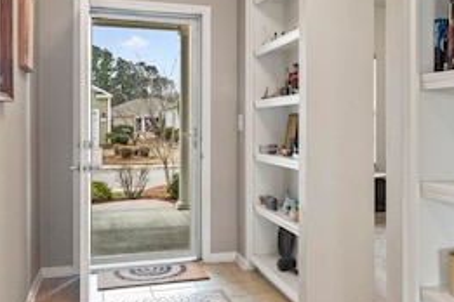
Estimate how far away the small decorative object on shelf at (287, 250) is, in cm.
381.8
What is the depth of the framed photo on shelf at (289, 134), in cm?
397.9
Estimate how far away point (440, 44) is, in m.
2.014
